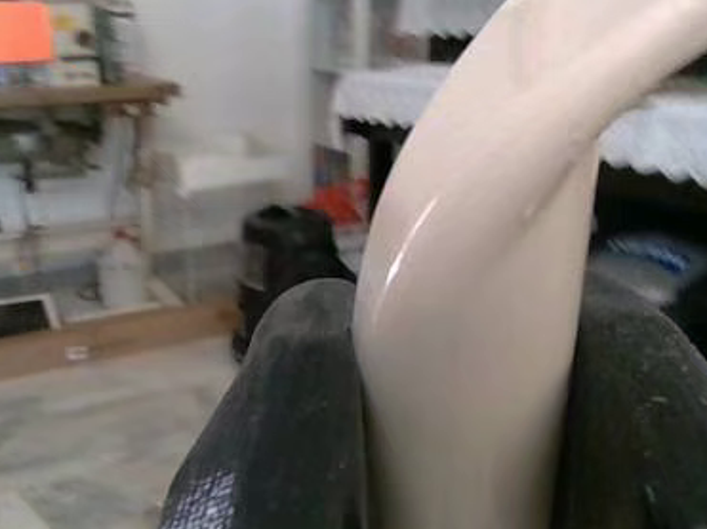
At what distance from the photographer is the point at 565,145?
0.062 meters

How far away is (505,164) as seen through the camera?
6.2 cm

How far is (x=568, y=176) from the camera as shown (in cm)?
6.3

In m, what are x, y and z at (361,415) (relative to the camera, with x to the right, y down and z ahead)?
(0.001, 0.014, 0.070)

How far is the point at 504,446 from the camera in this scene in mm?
71

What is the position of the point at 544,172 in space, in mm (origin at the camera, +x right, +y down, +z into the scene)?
(15, -7, 62)

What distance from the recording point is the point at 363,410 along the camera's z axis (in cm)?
7.1

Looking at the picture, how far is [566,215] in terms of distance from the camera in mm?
65

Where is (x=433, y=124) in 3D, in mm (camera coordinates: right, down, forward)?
(7, -12, 68)

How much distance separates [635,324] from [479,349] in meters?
0.017

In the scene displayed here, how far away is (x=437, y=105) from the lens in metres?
0.069

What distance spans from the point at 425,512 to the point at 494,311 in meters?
0.024

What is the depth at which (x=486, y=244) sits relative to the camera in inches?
2.49

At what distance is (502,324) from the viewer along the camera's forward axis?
2.57 inches

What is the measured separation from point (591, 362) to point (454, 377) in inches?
0.52
